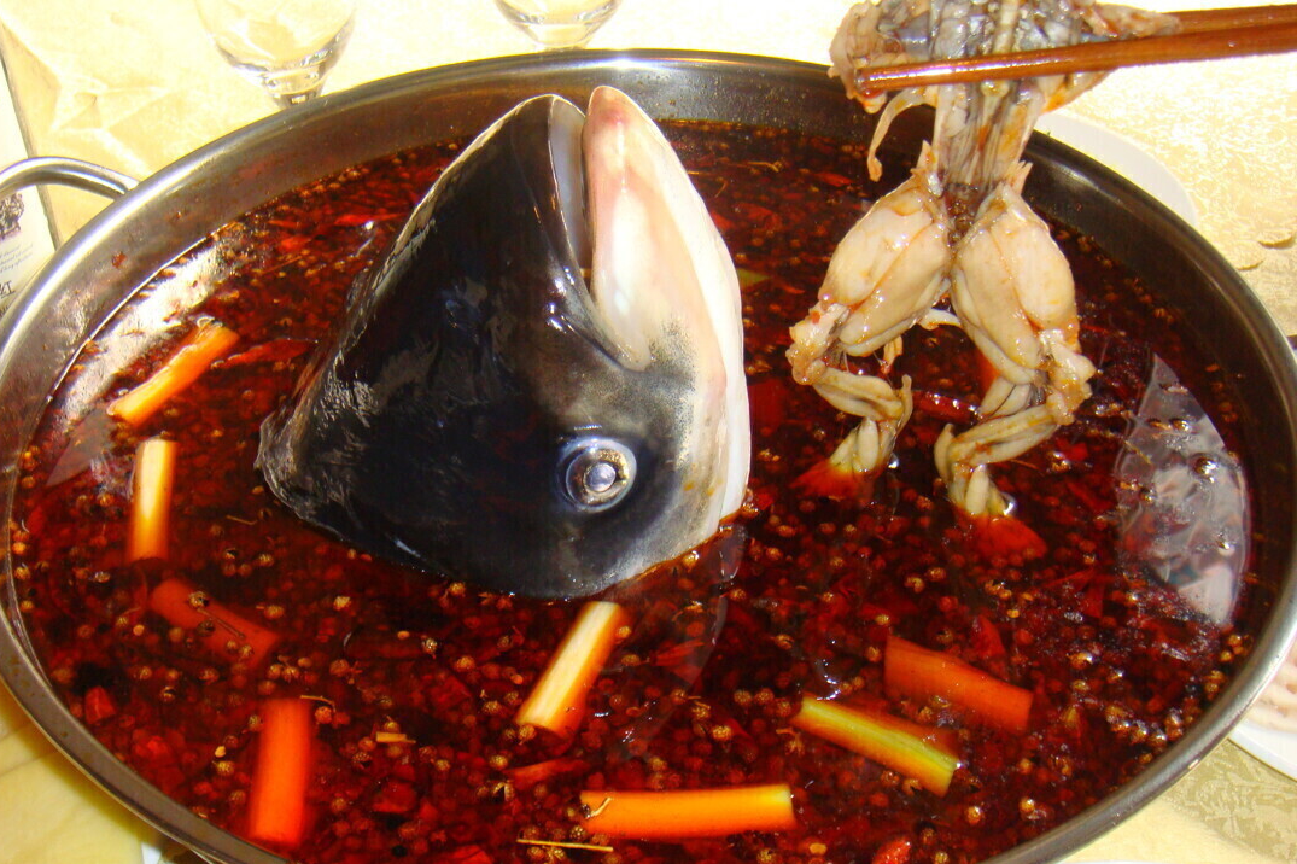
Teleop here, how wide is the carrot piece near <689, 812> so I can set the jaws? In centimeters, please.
Around 1.3 cm, I'd say.
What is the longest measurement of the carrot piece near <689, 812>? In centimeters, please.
About 6.0 cm.
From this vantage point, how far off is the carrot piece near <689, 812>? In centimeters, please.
Estimated at 48.2 cm.
